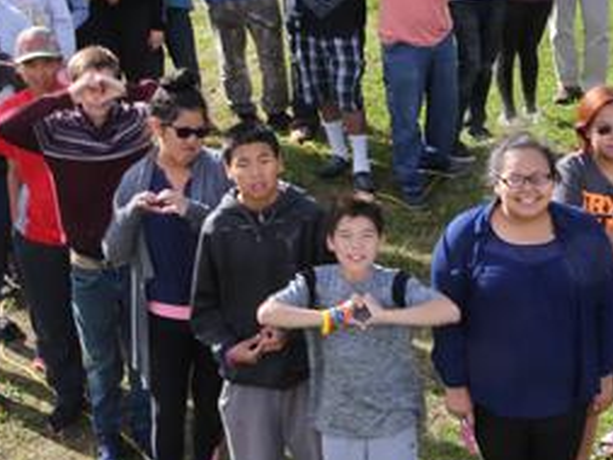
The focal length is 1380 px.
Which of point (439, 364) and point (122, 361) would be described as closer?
point (439, 364)

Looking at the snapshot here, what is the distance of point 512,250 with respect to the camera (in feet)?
14.9

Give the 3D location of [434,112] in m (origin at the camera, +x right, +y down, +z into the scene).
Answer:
(0.80, -0.73, 8.48)

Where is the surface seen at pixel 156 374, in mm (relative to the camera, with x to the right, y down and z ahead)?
(-597, 574, 5563)

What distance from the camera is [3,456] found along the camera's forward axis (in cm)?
649

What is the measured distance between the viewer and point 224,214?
4.98 meters

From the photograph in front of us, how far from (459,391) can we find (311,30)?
4032 mm

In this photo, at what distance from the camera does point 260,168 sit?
4867 millimetres

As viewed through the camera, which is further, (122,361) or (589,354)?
(122,361)

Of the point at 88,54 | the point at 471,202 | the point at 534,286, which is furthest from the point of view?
the point at 471,202

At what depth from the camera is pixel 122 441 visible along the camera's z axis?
20.9ft

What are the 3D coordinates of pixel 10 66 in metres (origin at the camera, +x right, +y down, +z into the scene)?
(-1.38, -0.77, 6.50)

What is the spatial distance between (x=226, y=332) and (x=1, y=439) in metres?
2.05

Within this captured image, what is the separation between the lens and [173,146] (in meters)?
5.28

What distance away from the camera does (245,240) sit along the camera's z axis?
4958mm

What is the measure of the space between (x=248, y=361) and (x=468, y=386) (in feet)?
2.67

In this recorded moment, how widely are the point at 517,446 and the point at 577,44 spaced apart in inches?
264

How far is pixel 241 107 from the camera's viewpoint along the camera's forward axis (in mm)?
9593

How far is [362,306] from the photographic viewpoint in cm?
461

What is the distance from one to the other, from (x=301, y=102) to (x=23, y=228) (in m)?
3.28

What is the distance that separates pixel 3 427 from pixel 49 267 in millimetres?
972

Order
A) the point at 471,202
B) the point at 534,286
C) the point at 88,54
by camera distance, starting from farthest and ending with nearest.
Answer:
the point at 471,202
the point at 88,54
the point at 534,286

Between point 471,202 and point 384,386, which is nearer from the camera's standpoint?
point 384,386
